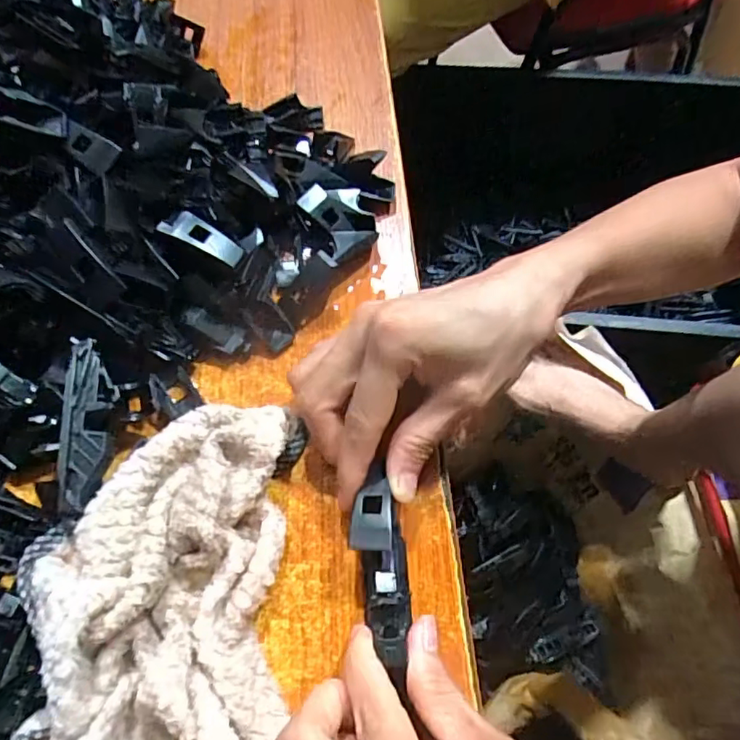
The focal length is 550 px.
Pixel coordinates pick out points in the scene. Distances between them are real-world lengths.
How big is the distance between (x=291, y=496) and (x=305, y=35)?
324 mm

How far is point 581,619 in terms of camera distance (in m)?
0.611

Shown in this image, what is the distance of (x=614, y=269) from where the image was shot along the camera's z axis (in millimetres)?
279

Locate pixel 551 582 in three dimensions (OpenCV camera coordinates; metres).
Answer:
(0.198, 0.231, 0.628)

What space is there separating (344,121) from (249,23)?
0.403 feet

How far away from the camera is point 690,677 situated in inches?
19.84

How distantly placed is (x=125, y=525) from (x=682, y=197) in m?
0.333

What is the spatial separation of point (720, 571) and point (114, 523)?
0.518 meters

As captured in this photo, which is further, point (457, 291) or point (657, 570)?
point (657, 570)

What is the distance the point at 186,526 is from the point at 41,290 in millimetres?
131

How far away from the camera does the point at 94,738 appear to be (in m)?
0.202

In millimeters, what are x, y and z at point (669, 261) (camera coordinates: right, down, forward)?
(164, -60, 306)

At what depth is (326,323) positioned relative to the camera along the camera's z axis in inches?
11.58

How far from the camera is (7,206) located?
259mm

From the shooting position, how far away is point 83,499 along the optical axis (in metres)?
0.228

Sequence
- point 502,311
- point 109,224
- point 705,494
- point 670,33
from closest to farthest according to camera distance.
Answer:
1. point 502,311
2. point 109,224
3. point 705,494
4. point 670,33

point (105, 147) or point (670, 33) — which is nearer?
point (105, 147)

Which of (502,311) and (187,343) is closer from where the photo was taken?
(502,311)

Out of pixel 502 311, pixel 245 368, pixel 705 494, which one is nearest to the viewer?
pixel 502 311

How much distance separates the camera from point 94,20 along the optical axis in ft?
1.019

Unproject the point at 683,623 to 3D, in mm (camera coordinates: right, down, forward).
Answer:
(278, 224, 515)

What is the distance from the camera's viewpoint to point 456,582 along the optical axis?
0.799 feet

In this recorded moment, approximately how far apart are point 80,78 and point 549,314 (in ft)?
0.901
